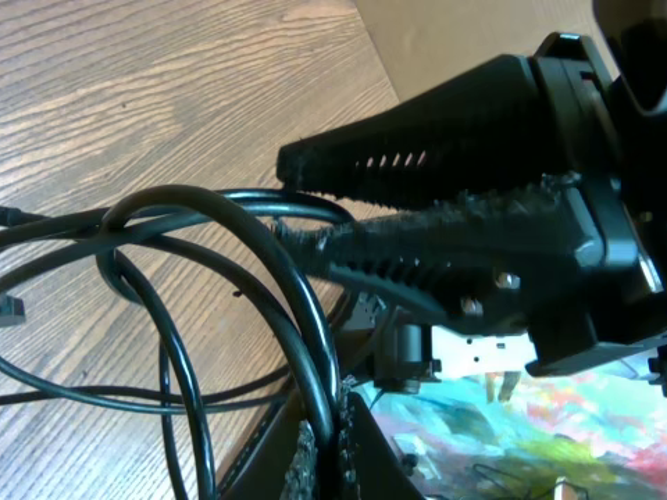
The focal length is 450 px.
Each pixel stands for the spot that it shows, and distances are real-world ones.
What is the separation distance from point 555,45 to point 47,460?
40.5cm

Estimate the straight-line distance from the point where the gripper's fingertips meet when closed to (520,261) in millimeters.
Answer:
61

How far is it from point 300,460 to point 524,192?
8.7 centimetres

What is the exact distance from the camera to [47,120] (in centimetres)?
37.6

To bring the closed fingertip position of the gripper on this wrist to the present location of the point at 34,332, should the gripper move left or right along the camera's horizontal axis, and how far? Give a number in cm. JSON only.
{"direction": "left", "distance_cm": 22.5}

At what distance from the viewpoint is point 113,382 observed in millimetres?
377

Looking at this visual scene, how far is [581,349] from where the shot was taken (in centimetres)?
13.3

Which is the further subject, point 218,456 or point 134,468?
point 218,456

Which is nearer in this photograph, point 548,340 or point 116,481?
point 548,340

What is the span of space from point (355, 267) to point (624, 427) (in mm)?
1383

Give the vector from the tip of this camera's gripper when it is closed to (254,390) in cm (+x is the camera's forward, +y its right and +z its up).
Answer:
(40.1, -8.5, -12.1)

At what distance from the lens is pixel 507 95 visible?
0.129 metres

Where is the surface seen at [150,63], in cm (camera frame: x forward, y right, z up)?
(46.7, -19.0, 19.4)

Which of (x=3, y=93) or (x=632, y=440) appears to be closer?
(x=3, y=93)

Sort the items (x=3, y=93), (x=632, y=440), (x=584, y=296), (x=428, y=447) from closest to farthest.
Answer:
1. (x=584, y=296)
2. (x=3, y=93)
3. (x=632, y=440)
4. (x=428, y=447)

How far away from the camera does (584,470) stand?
1338 millimetres

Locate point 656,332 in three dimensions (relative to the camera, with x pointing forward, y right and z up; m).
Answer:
(0.113, 0.082, -0.021)

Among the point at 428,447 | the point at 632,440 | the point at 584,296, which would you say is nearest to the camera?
the point at 584,296

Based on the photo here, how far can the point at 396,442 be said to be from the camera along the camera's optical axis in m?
1.675

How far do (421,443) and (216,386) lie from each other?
1357mm

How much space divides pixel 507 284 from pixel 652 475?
152.3 centimetres

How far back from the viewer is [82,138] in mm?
396

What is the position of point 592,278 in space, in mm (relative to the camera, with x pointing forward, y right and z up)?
(118, 68, -7)

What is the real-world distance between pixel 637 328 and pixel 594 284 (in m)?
0.016

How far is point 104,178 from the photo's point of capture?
40.5cm

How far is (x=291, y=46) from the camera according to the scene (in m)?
0.664

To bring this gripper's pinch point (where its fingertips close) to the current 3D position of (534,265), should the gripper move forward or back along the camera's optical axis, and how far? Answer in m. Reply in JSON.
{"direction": "forward", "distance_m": 0.021}
